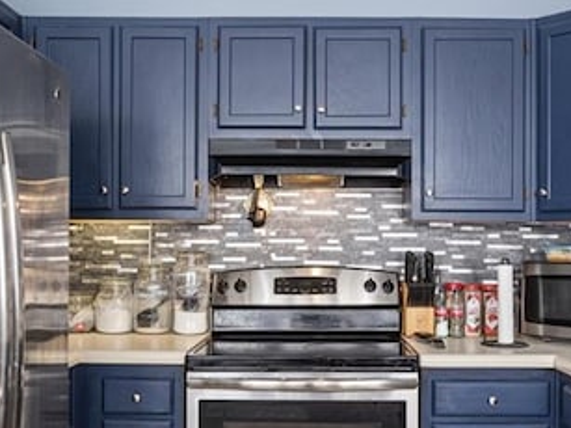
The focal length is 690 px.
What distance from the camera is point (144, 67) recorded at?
2.75 m

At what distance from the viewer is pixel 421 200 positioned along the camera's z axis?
8.82ft

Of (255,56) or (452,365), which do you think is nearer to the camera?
(452,365)

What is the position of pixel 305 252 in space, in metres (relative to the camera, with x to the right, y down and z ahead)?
(0.09, 0.17, 2.96)

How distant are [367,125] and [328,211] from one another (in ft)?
1.43

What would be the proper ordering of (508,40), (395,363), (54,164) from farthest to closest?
1. (508,40)
2. (395,363)
3. (54,164)

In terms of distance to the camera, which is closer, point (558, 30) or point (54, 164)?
point (54, 164)

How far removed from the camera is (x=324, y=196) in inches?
117

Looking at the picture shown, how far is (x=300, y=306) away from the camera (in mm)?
2694

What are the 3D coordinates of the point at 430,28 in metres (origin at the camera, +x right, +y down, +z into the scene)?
(0.56, -0.71, 2.72)

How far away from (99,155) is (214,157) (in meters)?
0.44

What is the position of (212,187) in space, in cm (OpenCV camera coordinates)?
(-30, -11, 293)

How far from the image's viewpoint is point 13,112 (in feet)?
5.24

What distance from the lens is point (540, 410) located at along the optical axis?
2.24 m

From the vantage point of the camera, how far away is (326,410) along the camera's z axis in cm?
222

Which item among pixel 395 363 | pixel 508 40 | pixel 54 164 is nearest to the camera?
pixel 54 164

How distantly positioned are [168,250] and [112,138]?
21.4 inches

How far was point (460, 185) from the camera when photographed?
269 cm

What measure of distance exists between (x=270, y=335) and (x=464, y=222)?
93cm

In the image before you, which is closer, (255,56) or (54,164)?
(54,164)

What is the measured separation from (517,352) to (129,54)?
182 centimetres

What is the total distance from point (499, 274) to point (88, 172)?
63.3 inches

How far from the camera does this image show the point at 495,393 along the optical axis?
225 cm
